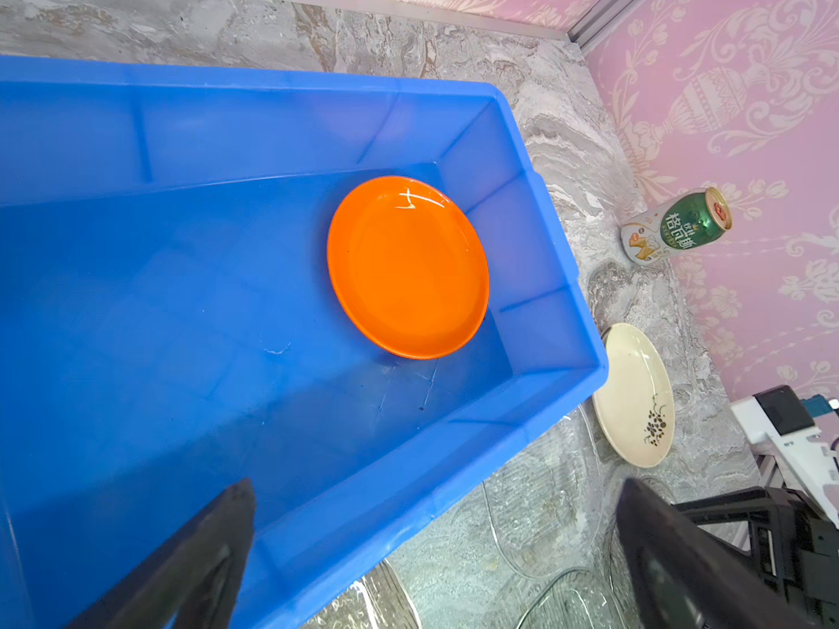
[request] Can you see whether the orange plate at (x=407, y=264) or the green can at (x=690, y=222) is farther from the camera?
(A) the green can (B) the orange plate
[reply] (A) the green can
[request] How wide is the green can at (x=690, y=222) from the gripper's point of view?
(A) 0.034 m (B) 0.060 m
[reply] (B) 0.060 m
